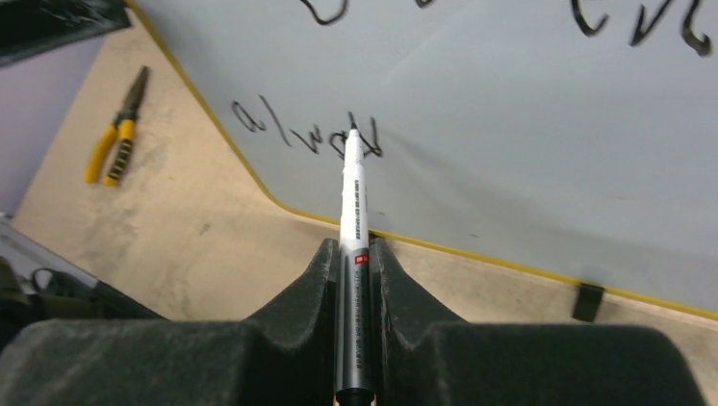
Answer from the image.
Input: Please verify whether the lens is less than 0.08 m from the slim white marker at pixel x=354, y=217.
Output: nope
Input: I need to know which is nearer the camera, the spot at x=70, y=172 or the spot at x=220, y=172. Reply in plain English.
Output: The nearer one is the spot at x=220, y=172.
Input: Work out whether the spot at x=91, y=153 or the spot at x=628, y=189 is the more distant one. Reply in plain English.
Output: The spot at x=91, y=153, by depth.
Input: depth of the spot at x=87, y=272
Reply in plain English.
Output: It's roughly 0.462 m from the lens.
Input: Say the depth of the spot at x=447, y=258. Reply in plain English.
Output: Close to 0.303 m.
